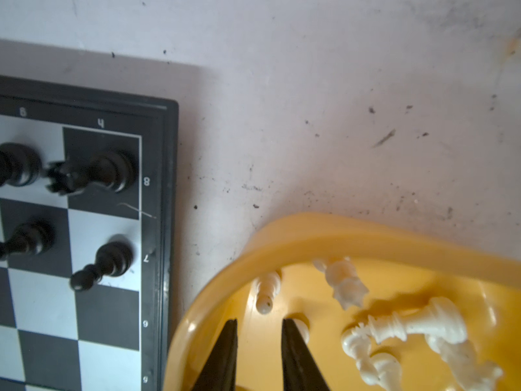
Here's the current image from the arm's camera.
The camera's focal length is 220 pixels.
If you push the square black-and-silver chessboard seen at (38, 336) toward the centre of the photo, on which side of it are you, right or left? left
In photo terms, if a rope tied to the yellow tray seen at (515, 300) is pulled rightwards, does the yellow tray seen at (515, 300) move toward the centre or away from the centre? away from the centre
